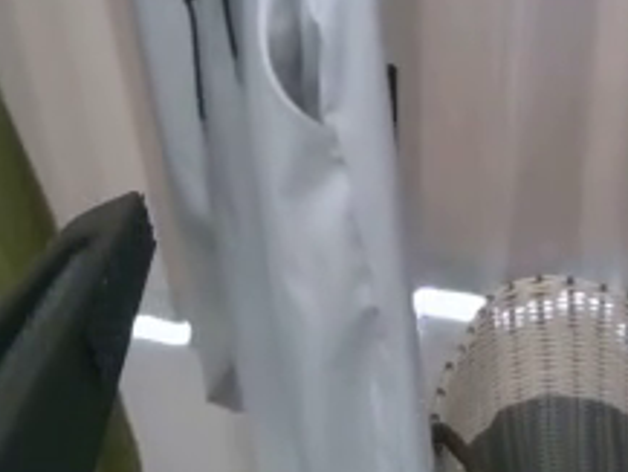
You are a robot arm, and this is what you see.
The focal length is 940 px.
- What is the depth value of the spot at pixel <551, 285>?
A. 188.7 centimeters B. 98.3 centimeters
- B
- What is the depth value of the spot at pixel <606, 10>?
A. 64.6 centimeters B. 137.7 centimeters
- B
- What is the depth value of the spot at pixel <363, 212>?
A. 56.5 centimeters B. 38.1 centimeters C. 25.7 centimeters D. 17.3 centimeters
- A
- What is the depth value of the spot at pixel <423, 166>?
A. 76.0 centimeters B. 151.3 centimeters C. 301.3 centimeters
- B
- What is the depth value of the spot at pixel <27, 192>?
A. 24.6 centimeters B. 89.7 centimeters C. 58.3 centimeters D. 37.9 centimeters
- C
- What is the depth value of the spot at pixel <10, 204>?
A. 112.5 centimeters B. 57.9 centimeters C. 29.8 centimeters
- B
